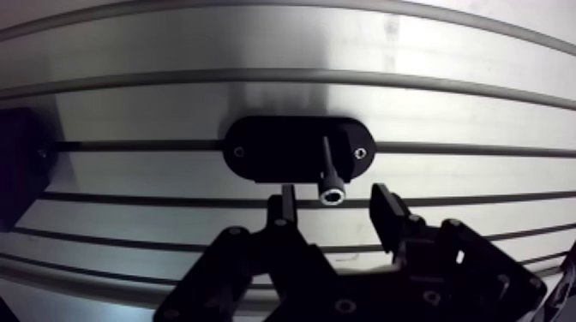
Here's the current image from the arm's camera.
<question>Guess how far the spot at pixel <408, 166> is from the lens. Reply in plain English.</question>
<answer>The z-distance from the camera to the spot at pixel <408, 166> is 23.8 centimetres.</answer>
<question>what depth is the spot at pixel <38, 138> at
Reply in plain English.</question>
<answer>The distance from the camera to the spot at pixel <38, 138> comes out to 21.6 centimetres.</answer>
<question>Which is nearer to us in this shot, the spot at pixel <64, 219> or the spot at pixel <358, 38>? Reply in plain English.</question>
<answer>Of the spot at pixel <64, 219> and the spot at pixel <358, 38>, the lower depth value goes to the spot at pixel <358, 38>.</answer>
<question>Tell me the distance from the viewpoint to the spot at pixel <499, 145>. Reply in plain English.</question>
<answer>The distance from the camera to the spot at pixel <499, 145> comes out to 22.8 centimetres.</answer>
<question>distance camera the spot at pixel <222, 37>
Reply in plain English.</question>
<answer>The z-distance from the camera to the spot at pixel <222, 37> is 19.2 centimetres.</answer>
<question>Give the depth of the spot at pixel <327, 29> relative to the camera. Reply in plain English.</question>
<answer>In camera coordinates, the spot at pixel <327, 29> has a depth of 19.0 centimetres.</answer>
